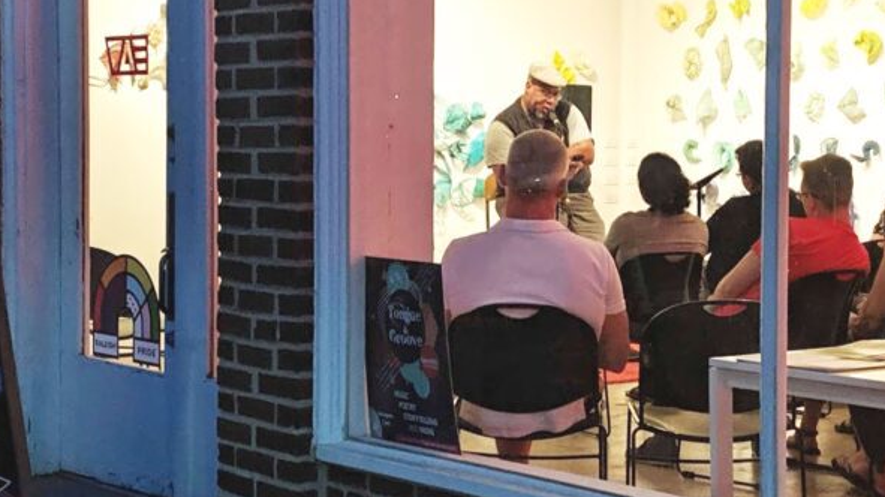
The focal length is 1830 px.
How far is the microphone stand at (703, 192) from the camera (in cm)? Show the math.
Edges: (726, 165), (698, 213)
True size ≈ 23.1 cm
Size in the image = √((726 − 698)² + (213 − 165)²) = 56 px
Depth = focal length × true size ÷ size in the image = 1830 × 23.1 ÷ 56 = 754.9 cm
